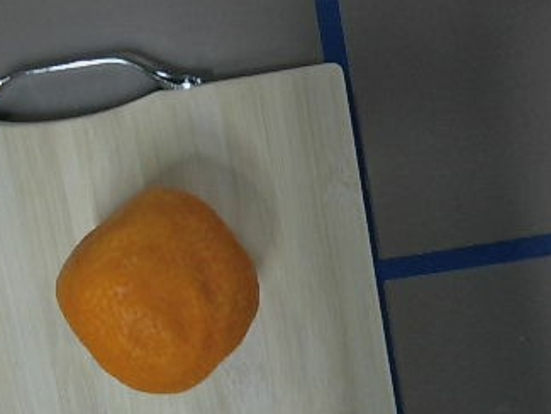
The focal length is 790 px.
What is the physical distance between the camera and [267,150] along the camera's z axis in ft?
1.091

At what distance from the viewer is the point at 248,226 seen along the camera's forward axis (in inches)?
13.35

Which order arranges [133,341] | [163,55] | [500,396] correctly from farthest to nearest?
[500,396]
[163,55]
[133,341]

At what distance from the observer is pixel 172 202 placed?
29.2 centimetres

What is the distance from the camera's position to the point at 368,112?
1.110 feet

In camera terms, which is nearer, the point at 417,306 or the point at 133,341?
the point at 133,341

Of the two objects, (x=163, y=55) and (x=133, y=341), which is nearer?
(x=133, y=341)

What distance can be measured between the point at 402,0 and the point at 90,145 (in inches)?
5.73

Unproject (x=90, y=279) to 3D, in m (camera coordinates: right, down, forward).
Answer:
(-0.065, 0.025, 0.275)

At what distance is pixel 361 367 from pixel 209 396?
0.070 metres

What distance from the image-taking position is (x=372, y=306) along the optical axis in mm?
345

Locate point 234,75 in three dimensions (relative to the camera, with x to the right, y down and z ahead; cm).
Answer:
(-1.8, -5.7, 33.7)

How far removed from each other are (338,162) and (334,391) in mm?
103

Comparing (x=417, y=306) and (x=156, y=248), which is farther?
(x=417, y=306)

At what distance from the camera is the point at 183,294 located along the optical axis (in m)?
0.276

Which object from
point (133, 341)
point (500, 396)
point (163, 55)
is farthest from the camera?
point (500, 396)

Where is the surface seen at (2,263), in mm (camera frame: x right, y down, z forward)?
(-122, 25, 348)

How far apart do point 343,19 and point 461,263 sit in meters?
0.119

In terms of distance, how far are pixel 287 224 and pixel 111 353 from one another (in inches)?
3.83

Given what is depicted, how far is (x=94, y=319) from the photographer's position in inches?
10.85

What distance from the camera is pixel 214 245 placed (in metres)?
0.288

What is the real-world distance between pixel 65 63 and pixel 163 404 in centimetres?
15.9

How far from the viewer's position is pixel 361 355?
1.148 ft
